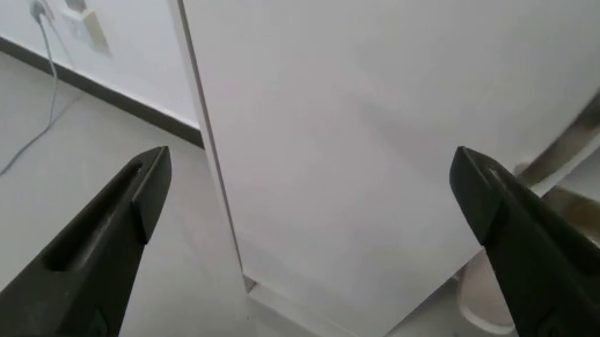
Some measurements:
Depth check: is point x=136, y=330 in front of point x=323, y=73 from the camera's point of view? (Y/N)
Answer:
N
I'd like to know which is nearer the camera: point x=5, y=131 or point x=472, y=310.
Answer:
Point x=472, y=310 sits closer.
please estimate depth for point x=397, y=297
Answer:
Maybe 0.500 m.
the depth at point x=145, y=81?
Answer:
1.026 m.
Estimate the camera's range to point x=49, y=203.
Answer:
Roughly 1.025 m.
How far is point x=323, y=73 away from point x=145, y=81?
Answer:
approx 0.889 m
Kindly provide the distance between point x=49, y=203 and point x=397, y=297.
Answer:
Around 0.981 m.
